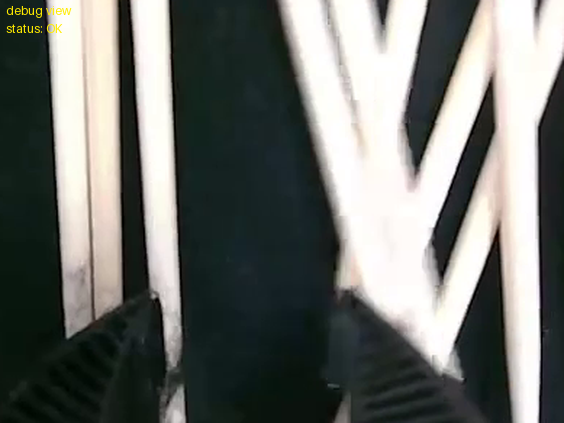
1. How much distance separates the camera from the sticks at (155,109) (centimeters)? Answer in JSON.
{"answer_cm": 11.2}
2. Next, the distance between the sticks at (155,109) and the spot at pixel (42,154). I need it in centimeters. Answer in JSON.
{"answer_cm": 2.2}
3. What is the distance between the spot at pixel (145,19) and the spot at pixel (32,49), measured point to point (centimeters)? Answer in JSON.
{"answer_cm": 2.0}
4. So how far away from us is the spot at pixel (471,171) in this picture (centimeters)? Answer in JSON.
{"answer_cm": 12.3}
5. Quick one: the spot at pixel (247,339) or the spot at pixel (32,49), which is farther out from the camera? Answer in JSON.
{"answer": "spot at pixel (247,339)"}
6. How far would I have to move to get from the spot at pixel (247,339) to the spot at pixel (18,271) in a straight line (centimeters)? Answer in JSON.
{"answer_cm": 4.7}
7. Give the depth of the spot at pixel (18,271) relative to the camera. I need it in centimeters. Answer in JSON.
{"answer_cm": 12.2}
